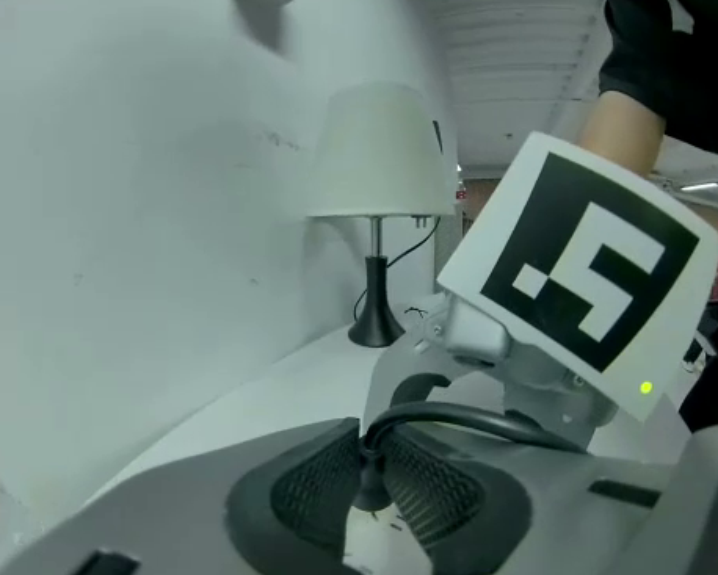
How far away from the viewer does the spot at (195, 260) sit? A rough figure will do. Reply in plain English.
The camera is separated from the spot at (195, 260) by 22 cm.
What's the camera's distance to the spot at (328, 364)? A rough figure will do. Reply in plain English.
From where the picture was taken, the spot at (328, 364) is about 32 cm away.
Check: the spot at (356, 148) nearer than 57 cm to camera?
Yes.
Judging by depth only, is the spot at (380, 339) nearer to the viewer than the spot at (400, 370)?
No.
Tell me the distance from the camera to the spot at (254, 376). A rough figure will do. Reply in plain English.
In this image, the depth of the spot at (254, 376) is roughly 29 cm.
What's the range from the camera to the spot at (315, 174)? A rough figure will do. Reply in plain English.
The distance between the lens and the spot at (315, 174) is 28 cm.
